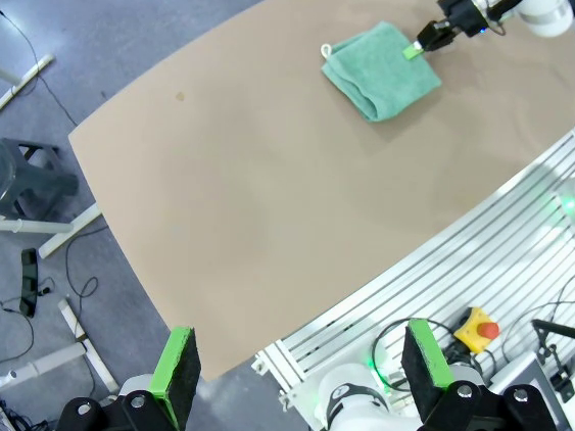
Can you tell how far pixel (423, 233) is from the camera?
~65.1 cm

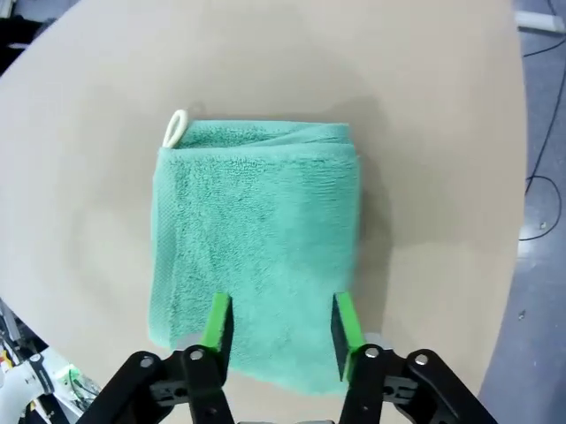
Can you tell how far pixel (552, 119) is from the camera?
~73.4 cm

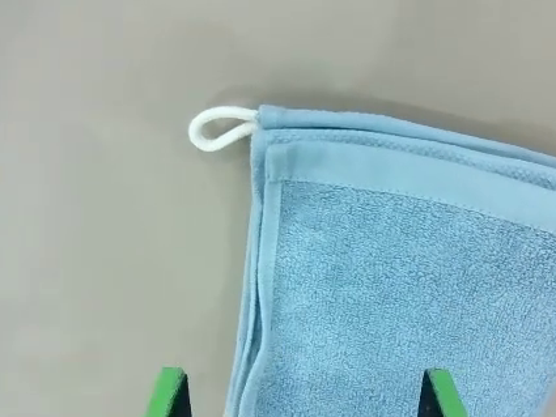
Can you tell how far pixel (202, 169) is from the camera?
~22.0 cm

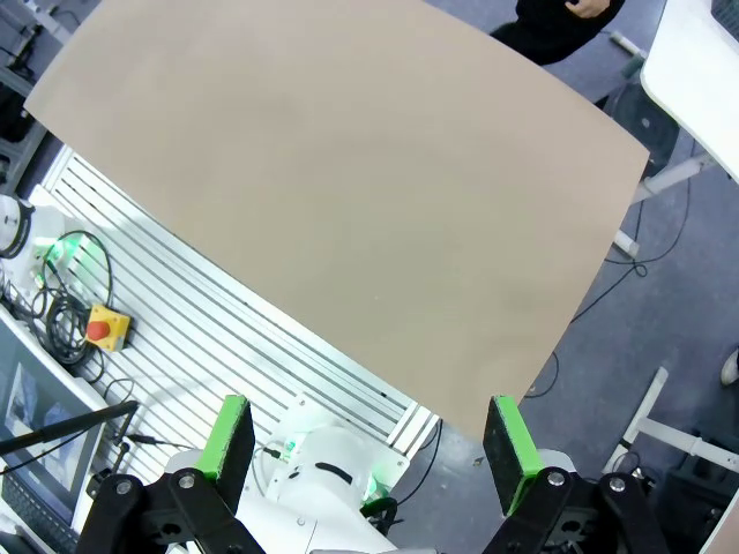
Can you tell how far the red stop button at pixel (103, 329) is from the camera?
~67.1 cm

